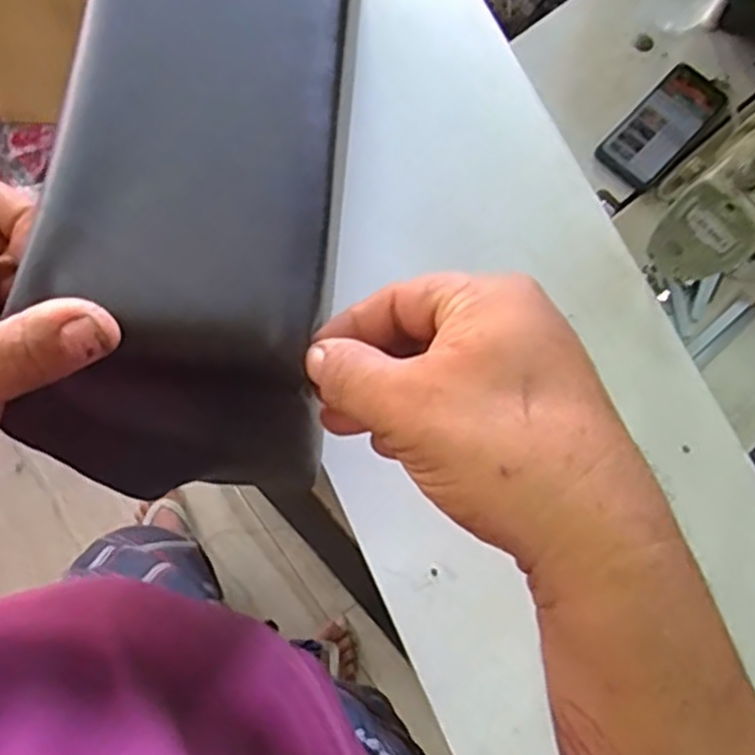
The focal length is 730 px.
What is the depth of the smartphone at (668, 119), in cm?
84.4
